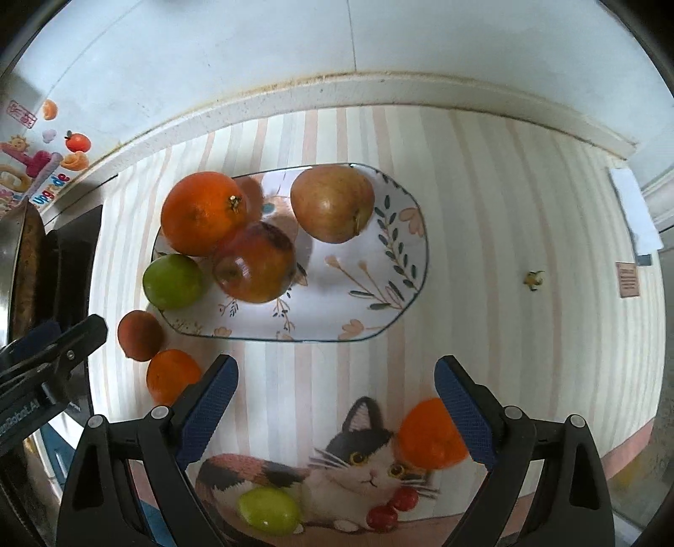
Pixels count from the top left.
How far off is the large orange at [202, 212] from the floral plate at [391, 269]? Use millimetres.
It comes to 163 millimetres.
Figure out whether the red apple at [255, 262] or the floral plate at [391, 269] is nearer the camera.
That's the red apple.
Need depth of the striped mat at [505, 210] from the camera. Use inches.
It's about 8.8 inches away.
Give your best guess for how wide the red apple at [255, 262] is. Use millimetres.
It's about 64 millimetres across.
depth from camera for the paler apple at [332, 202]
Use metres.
It's 0.178 metres away.
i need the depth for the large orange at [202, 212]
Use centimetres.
Its depth is about 18.1 centimetres.
